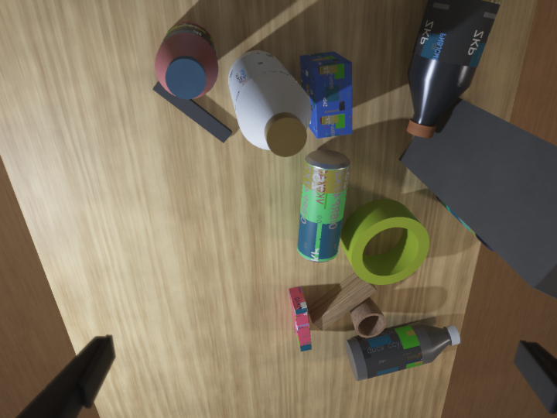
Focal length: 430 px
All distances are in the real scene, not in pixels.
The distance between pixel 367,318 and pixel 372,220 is 7 inches.
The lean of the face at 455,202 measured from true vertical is 0 degrees.
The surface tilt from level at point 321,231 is 12 degrees.
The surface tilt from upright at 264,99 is 26 degrees.
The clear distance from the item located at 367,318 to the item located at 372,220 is 2 inches.
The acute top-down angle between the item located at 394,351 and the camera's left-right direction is 10 degrees.
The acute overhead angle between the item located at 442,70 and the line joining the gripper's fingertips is 81 degrees.
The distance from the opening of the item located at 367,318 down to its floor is 2 inches.
